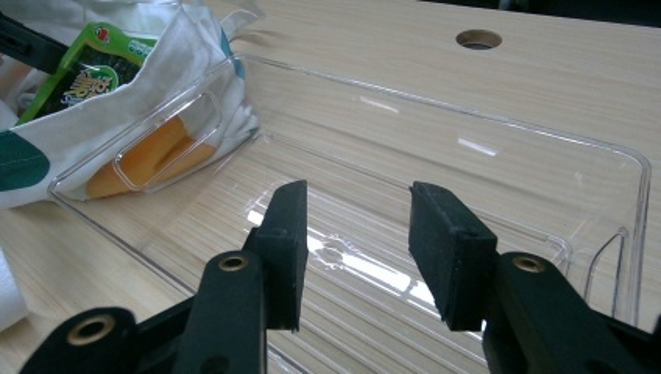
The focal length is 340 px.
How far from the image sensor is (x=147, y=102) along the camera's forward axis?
8.46 inches

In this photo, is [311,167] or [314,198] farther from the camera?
[311,167]

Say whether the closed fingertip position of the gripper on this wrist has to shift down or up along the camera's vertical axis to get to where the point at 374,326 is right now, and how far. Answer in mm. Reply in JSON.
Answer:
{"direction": "down", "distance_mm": 72}

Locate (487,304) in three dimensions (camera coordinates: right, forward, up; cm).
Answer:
(3.5, 7.4, -2.6)

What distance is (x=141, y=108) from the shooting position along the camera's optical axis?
213 millimetres

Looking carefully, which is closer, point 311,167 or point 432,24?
point 311,167

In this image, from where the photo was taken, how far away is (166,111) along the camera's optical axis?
22.9cm

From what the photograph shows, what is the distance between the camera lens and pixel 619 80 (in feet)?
1.012

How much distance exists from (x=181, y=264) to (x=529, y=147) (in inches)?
10.81

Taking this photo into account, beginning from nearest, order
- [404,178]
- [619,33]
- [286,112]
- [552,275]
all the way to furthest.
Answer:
[552,275] → [404,178] → [286,112] → [619,33]

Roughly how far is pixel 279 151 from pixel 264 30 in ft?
0.821

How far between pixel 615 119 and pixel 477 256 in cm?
29.6

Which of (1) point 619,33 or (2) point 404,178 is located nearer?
(2) point 404,178

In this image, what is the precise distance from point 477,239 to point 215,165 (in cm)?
25.7

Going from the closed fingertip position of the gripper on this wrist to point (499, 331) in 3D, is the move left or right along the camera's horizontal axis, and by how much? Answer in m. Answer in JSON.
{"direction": "right", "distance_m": 0.026}

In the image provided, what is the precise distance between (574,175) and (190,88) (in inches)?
11.10

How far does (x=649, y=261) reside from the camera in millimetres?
197

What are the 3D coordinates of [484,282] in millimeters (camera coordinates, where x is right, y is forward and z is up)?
(34, 74, -21)

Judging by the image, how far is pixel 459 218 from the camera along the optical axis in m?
0.079

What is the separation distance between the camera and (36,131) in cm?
20.0

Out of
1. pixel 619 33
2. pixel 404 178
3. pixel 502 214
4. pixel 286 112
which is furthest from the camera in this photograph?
pixel 619 33

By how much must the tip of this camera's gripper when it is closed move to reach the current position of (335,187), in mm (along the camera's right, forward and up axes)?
(-4, 149, 6)

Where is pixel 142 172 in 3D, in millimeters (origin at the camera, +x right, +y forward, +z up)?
(-143, 258, 11)

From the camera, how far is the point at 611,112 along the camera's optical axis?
0.281 m

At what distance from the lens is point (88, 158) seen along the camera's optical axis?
0.635ft

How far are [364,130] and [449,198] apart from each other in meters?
0.218

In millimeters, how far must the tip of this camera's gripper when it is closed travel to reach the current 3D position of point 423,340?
111
